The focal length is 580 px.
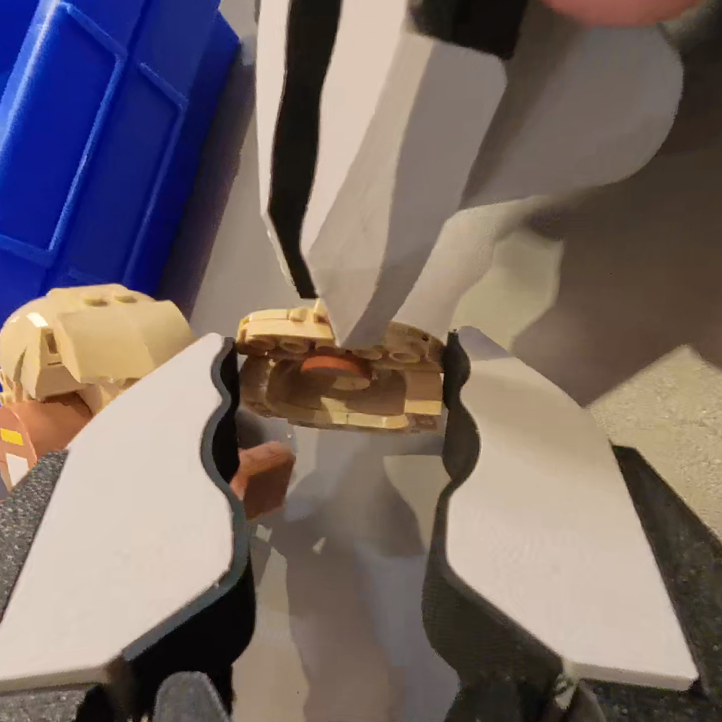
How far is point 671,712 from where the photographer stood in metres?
0.06

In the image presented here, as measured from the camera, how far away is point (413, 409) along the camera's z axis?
4.97 inches

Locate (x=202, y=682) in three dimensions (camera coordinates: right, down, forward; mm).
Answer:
(-16, 33, 58)

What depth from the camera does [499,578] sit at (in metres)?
0.07

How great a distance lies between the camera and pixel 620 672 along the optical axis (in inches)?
2.41

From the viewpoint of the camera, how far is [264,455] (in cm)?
14.4

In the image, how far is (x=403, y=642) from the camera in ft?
0.46

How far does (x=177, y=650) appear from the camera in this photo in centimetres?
6.5

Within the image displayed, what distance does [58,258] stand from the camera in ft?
0.61

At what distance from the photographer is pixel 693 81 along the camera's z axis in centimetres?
14.5
